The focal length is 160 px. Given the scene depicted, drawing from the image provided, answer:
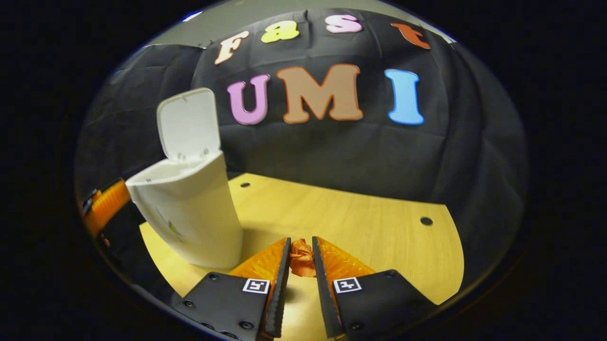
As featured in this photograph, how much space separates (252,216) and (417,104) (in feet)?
2.673

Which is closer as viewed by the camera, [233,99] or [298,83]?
[298,83]

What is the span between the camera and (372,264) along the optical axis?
0.302 m

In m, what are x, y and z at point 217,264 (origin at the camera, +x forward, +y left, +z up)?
(0.285, 0.199, -0.212)

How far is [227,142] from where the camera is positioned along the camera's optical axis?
2.870ft

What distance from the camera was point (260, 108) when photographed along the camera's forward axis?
692 millimetres

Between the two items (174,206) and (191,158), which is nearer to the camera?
(174,206)

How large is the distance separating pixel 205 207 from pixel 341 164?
58.7 centimetres

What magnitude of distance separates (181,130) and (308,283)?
20.10 inches

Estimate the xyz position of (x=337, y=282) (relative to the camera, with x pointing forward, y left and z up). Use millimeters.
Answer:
(65, -19, -58)

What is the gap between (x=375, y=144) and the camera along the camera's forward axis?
22.75 inches

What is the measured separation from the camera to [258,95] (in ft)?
2.157

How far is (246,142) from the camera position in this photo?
824 millimetres

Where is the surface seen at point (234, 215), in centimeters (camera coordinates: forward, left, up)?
(36.1, 16.6, -8.6)

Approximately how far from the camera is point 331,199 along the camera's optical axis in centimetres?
60.5

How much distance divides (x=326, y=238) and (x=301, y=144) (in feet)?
1.623

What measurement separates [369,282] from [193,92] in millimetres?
447

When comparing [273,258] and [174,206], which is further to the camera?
[174,206]

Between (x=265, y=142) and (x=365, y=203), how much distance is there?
59.3 cm

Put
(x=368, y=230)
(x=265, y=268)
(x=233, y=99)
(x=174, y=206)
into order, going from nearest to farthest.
(x=265, y=268), (x=174, y=206), (x=368, y=230), (x=233, y=99)

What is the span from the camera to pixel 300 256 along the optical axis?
12.0cm

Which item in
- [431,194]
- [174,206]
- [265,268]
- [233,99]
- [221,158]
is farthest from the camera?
[233,99]

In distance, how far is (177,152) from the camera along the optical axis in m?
0.311
